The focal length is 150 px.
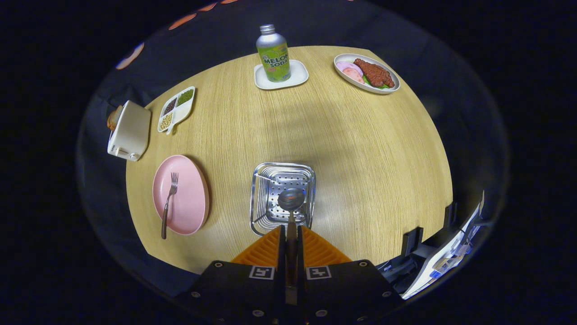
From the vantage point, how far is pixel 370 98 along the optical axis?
28.5 cm

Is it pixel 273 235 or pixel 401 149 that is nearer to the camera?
pixel 273 235

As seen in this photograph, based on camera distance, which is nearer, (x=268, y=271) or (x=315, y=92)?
(x=268, y=271)

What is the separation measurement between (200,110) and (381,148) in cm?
46.7

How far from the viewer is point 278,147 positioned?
11.26 inches

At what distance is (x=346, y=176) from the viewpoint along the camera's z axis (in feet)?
0.870

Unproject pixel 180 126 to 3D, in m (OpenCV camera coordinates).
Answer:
(-0.325, -0.142, 0.324)

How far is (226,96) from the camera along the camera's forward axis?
32.6 centimetres

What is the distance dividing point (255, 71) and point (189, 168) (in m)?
0.346

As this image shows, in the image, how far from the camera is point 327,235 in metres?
0.253

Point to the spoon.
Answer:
(290, 201)

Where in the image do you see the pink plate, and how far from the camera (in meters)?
[192, 214], 0.269 meters

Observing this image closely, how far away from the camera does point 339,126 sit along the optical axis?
0.921 ft

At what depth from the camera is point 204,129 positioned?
31.2 cm

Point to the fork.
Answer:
[165, 218]

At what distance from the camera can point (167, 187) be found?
0.925 ft

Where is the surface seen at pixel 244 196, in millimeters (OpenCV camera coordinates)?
(-94, 62, 275)

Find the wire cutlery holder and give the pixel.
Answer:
(260, 198)

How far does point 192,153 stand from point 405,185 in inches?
19.78

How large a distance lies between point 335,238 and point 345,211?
0.065m

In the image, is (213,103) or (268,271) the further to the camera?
(213,103)
